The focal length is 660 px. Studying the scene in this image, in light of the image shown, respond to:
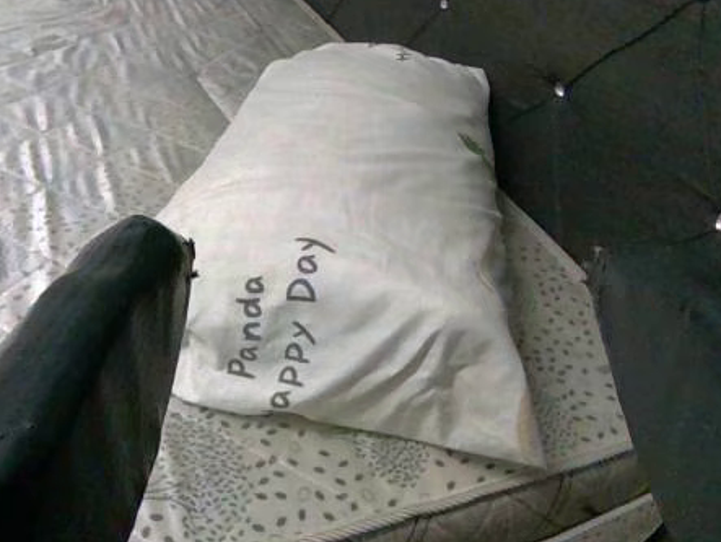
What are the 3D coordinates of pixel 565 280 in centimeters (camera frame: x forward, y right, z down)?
(79.2, 24.4, 1.1)

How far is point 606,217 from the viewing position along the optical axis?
0.780 metres

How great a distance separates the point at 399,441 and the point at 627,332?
496 millimetres

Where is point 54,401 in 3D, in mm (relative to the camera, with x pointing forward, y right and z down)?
(60, -28, 12)

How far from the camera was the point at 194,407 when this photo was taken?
0.548 m

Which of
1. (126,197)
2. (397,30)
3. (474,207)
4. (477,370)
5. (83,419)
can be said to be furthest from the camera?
(397,30)

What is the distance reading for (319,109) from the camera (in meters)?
0.682

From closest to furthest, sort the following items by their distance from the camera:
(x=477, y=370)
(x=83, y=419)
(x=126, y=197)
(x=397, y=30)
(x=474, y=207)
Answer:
(x=83, y=419) < (x=477, y=370) < (x=474, y=207) < (x=126, y=197) < (x=397, y=30)

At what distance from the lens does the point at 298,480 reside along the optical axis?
0.522 metres

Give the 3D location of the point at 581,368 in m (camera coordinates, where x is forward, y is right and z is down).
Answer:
(0.681, 0.224, 0.098)

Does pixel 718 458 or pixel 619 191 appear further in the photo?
pixel 619 191

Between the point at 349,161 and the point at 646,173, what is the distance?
0.342m

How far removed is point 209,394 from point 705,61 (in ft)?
1.840

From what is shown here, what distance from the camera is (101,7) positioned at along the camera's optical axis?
3.943ft

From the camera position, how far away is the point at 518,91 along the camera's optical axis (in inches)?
34.58

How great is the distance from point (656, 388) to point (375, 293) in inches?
17.02

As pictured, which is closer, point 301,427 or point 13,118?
point 301,427

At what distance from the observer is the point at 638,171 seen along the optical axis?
2.389 feet

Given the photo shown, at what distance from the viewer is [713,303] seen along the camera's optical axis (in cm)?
7.7

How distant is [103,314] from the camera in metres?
0.070

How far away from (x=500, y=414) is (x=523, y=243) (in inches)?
14.02

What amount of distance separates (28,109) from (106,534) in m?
0.932

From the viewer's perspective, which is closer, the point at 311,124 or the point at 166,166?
the point at 311,124
